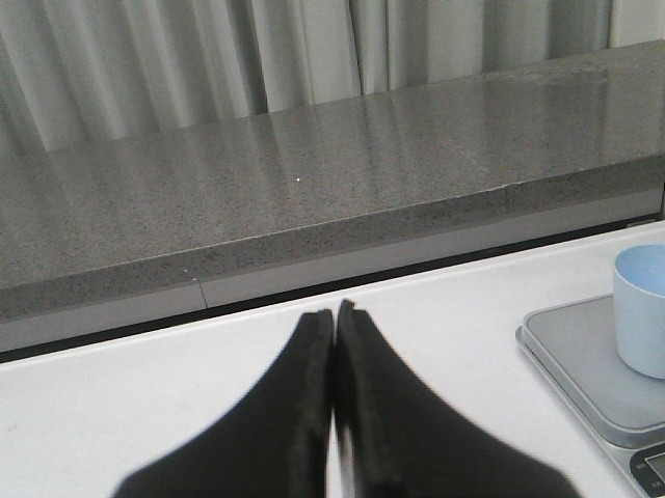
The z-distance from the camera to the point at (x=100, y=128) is 111.6 centimeters.
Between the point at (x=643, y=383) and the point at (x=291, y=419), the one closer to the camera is the point at (x=291, y=419).
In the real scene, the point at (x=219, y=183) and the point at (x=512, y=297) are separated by 43.8 centimeters, point to point.
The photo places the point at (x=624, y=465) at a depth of 34.9 centimeters.
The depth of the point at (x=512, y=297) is 56.2 centimeters.
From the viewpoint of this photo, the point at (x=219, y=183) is 75.7 centimeters away.
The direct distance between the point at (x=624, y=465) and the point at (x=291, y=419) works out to 36.9 centimeters.
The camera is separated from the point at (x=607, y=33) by 119.1 centimeters.
